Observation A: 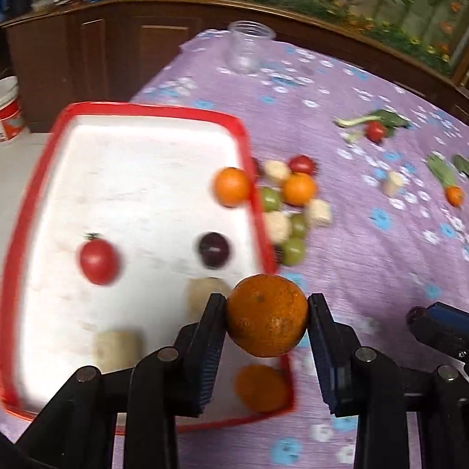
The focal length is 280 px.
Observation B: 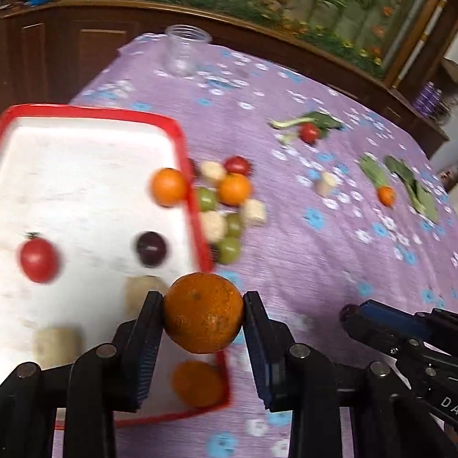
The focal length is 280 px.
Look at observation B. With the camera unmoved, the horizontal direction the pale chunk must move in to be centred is left.
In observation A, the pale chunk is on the right.
